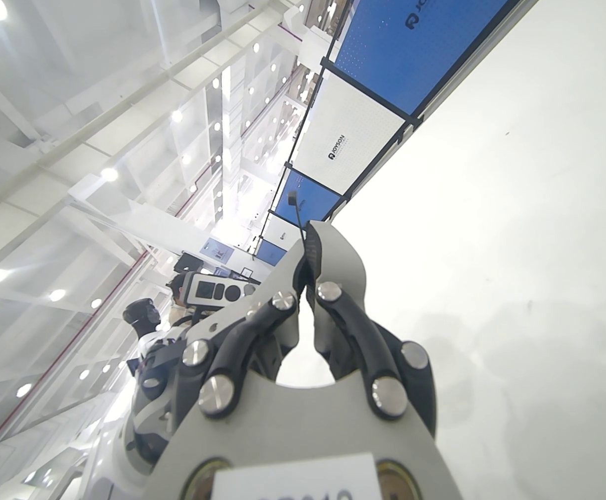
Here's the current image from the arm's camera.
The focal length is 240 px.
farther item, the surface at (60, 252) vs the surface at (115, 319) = The surface at (115, 319).
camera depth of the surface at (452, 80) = 1.82 m.
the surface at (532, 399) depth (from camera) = 0.11 m.
